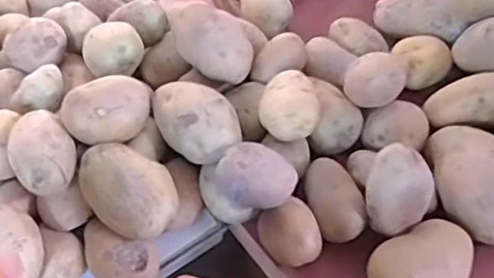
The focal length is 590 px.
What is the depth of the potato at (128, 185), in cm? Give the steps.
Edges: (81, 191), (177, 191)
Real span ≈ 8.1 cm
Span in the image = 177 − 81 = 96 px
Distance from the camera = focal length × real span / span in the image = 590 × 8.1 / 96 = 49.8 cm
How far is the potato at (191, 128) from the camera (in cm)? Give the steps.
Edges: (156, 123), (239, 123)
Real span ≈ 7.4 cm
Span in the image = 239 − 156 = 83 px
Distance from the camera = focal length × real span / span in the image = 590 × 7.4 / 83 = 52.6 cm
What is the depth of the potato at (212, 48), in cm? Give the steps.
Edges: (171, 14), (248, 73)
Real span ≈ 9.5 cm
Span in the image = √((248 − 171)² + (73 − 14)²) = 97 px
Distance from the camera = focal length × real span / span in the image = 590 × 9.5 / 97 = 57.8 cm
